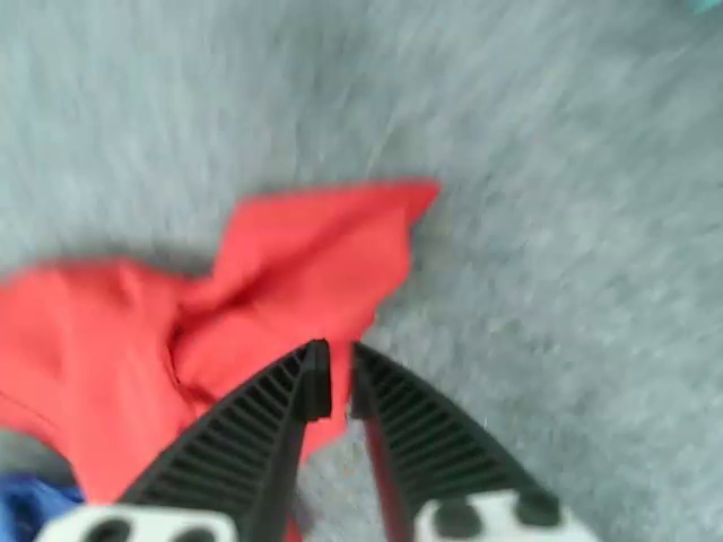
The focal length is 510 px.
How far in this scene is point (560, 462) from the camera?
0.245 m

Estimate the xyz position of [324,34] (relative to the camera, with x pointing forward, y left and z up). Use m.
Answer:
(0.203, 0.010, 0.092)

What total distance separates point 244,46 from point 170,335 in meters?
0.131

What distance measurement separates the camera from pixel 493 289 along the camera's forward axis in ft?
0.743

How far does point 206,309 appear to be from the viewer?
0.778 ft

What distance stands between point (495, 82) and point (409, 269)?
0.083 meters

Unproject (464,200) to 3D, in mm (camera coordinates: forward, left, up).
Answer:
(216, -48, 28)

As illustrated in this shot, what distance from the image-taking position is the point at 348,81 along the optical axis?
20.7 centimetres

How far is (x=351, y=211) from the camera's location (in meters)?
0.215

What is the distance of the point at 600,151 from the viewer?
20.3 cm

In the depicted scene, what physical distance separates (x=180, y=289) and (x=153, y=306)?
0.015 m

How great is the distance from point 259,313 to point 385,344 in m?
0.060

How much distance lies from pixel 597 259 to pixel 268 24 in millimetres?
165

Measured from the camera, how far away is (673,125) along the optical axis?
0.650 ft

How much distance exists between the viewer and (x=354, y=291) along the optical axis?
0.737 ft

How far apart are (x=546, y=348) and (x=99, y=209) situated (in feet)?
0.688

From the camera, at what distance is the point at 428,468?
8.9 centimetres

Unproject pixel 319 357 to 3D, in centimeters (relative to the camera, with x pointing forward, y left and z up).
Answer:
(12.8, 0.8, -2.2)
